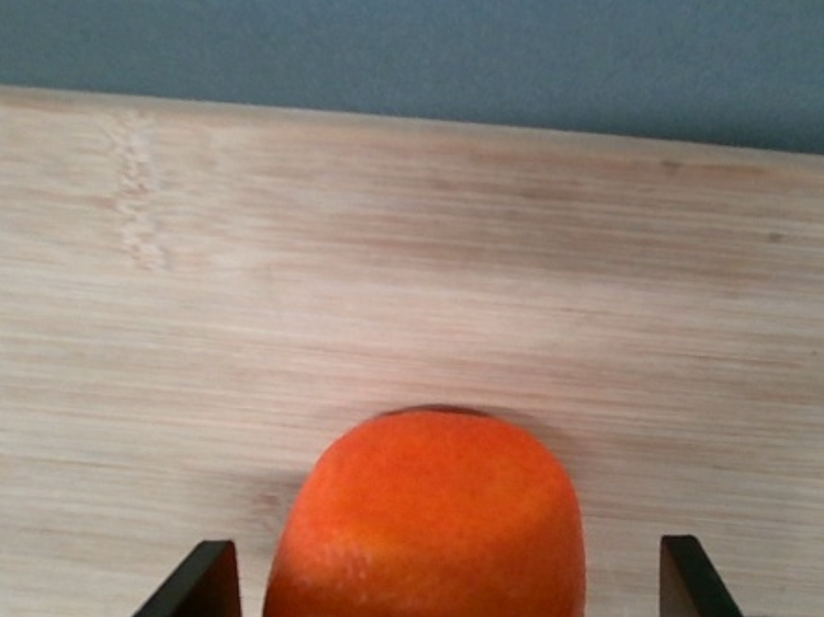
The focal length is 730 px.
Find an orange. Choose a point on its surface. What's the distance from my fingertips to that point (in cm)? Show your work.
Where the fingertips would meet: pixel (452, 584), depth ≈ 16.4 cm
Orange: pixel (424, 601), depth ≈ 13.0 cm
Forward = object depth - fingertip depth = 13.0 - 16.4 = -3.4 cm
Right of the fingertips ≈ -0.3 cm
Down from the fingertips ≈ -1.0 cm
Total distance = sqrt(forward^2 + right^2 + down^2) = sqrt((-3.4)^2 + (-0.3)^2 + (-1.0)^2) = 3.6 cm
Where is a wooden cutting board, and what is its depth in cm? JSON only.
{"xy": [813, 364], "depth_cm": 16.0}
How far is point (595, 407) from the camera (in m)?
0.169
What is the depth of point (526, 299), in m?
0.159
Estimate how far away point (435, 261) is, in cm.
15.6
